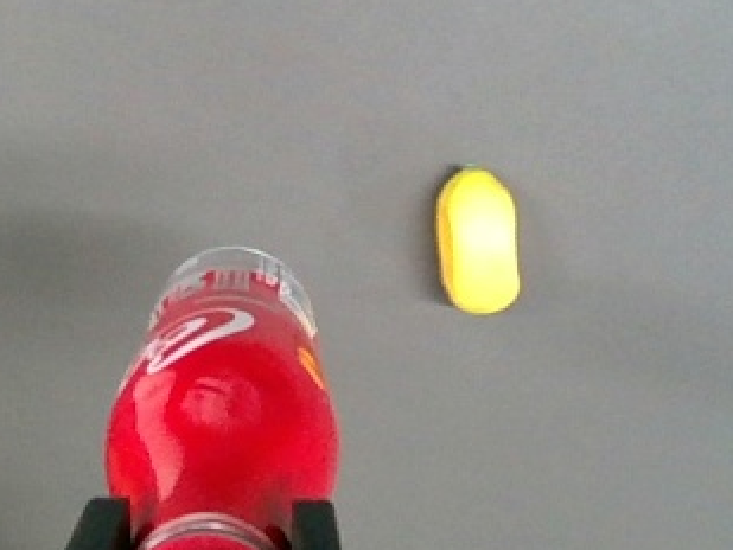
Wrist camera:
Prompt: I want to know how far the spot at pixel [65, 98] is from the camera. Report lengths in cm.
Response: 51.5 centimetres

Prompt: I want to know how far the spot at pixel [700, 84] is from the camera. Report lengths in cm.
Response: 54.5 centimetres

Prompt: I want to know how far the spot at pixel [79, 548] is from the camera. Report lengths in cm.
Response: 13.0 centimetres

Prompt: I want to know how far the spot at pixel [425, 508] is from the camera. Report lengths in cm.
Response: 62.7 centimetres

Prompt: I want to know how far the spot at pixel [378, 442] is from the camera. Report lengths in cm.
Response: 60.8 centimetres

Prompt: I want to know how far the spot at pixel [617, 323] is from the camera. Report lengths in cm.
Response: 59.2 centimetres

